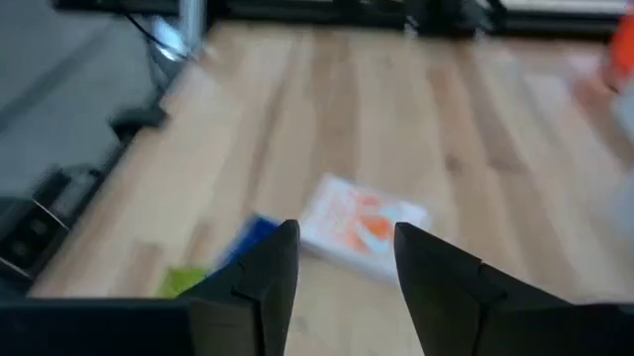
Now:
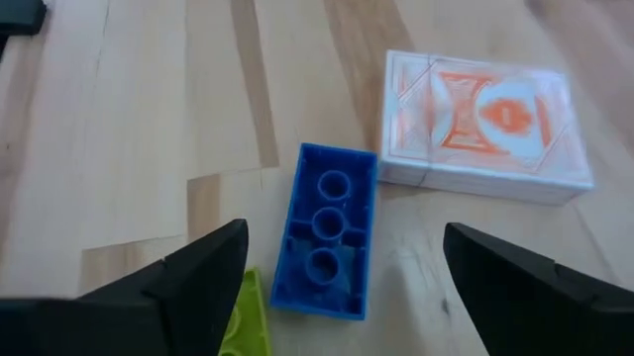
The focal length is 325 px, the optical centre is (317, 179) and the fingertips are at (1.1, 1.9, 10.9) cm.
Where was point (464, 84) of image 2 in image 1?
[357, 202]
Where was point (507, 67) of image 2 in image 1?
[391, 197]
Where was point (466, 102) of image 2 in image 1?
[354, 212]
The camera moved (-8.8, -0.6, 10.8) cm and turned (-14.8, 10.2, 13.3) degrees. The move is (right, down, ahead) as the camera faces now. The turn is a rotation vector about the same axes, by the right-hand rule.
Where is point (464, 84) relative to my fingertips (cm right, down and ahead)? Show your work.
Match in image 1: (357, 202)
Lens distortion: small
Without the rotation = (357, 202) rotated by (14.8, -10.2, -13.3) degrees = (294, 115)
Disparity in x = 294 − 464 = -170 px
Pixels from centre = 294 − 317 = -23 px
Depth = (focal length × move right − pixels from centre × move ahead) ÷ disparity = (325 × (-8.8) − (-23) × 10.8) ÷ (-170) = (-2860 − (-248.4)) ÷ (-170) = -2611.6 ÷ (-170) = 15.4 cm
Right of the camera = (x − centre x) × depth ÷ focal length = (464 − 317) × 15.4 ÷ 325 = 7.0 cm
Down from the camera = (y − centre y) × depth ÷ focal length = (84 − 179) × 15.4 ÷ 325 = -4.5 cm
From the fingertips = (right, down, depth) − fingertips = (7.0, -4.5, 15.4) − (1.1, 1.9, 10.9) = (5.9, -6.4, 4.5) cm
Between the fingers? no
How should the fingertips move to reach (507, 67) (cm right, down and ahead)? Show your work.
Match in image 1: (391, 197)
Lens distortion: small
Without the rotation = (391, 197) rotated by (14.8, -10.2, -13.3) degrees = (326, 102)
Disparity in x = 326 − 507 = -181 px
Pixels from centre = 326 − 317 = 9 px
Depth = (focal length × move right − pixels from centre × move ahead) ÷ disparity = (325 × (-8.8) − 9 × 10.8) ÷ (-181) = (-2860 − 97.2) ÷ (-181) = -2957.2 ÷ (-181) = 16.3 cm
Right of the camera = (x − centre x) × depth ÷ focal length = (507 − 317) × 16.3 ÷ 325 = 9.5 cm
Down from the camera = (y − centre y) × depth ÷ focal length = (67 − 179) × 16.3 ÷ 325 = -5.6 cm
From the fingertips = (right, down, depth) − fingertips = (9.5, -5.6, 16.3) − (1.1, 1.9, 10.9) = (8.4, -7.5, 5.4) cm
Between the fingers? no
